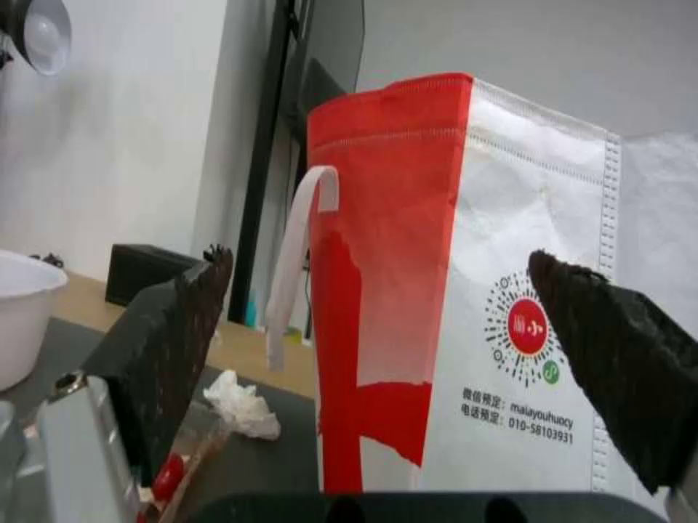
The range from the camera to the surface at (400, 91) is 0.22 m.
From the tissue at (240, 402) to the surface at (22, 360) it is 0.24 m.
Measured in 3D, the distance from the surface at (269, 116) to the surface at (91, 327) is 0.58 m.
